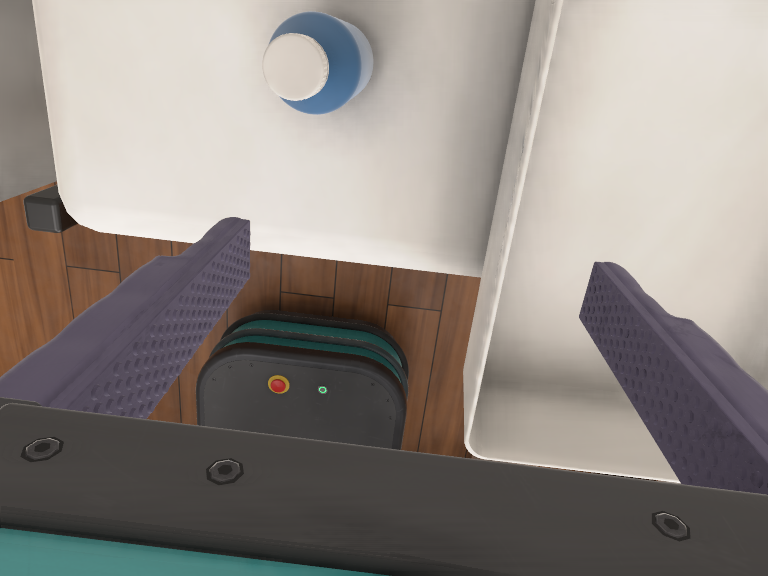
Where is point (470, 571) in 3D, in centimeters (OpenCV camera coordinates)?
(1.0, 3.2, 6.1)

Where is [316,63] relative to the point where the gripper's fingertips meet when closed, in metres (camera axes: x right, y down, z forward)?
(-0.038, -0.078, -0.003)

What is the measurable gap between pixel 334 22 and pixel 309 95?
5.0 centimetres

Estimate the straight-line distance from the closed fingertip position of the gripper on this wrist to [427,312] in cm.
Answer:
120.9

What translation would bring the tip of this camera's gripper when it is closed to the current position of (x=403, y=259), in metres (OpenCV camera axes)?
(0.001, -0.013, 0.170)

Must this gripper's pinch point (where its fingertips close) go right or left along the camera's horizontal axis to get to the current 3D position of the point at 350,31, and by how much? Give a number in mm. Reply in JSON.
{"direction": "left", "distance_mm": 28}

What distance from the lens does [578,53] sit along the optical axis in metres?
0.312

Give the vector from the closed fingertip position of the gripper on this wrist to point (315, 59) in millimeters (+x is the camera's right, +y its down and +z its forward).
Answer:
(-39, -79, -4)

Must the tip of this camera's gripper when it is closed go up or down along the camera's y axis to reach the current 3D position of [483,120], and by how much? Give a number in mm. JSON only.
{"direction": "up", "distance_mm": 96}

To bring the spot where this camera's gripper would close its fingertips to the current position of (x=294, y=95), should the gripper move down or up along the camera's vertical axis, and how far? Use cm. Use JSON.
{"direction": "up", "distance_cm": 6.7}

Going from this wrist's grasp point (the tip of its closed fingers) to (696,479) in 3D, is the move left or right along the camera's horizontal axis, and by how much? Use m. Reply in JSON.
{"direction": "right", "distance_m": 0.059}

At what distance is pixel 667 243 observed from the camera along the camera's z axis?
0.355 m

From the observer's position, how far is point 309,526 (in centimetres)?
6.4

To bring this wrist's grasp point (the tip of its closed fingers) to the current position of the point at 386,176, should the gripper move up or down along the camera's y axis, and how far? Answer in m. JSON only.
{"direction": "up", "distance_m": 0.065}

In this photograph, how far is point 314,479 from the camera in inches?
2.81

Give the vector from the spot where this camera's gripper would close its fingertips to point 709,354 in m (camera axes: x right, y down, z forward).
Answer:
(0.071, 0.024, -0.067)

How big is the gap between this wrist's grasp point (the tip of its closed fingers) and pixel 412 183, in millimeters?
156

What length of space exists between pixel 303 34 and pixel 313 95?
27 millimetres

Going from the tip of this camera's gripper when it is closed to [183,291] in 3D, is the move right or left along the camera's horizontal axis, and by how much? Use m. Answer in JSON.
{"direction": "left", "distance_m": 0.066}

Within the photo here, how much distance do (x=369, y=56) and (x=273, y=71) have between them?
0.103 meters
